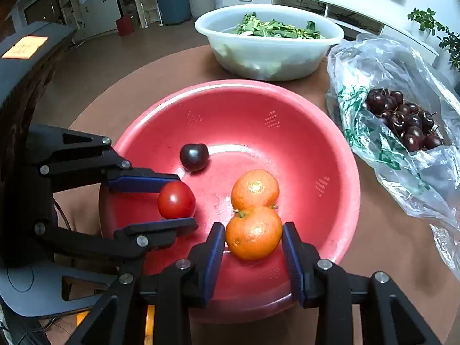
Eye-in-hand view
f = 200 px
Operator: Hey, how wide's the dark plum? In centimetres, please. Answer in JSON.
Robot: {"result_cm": 3}
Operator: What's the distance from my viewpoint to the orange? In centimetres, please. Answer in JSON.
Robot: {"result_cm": 11}
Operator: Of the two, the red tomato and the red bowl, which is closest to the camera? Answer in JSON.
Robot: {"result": "red tomato"}
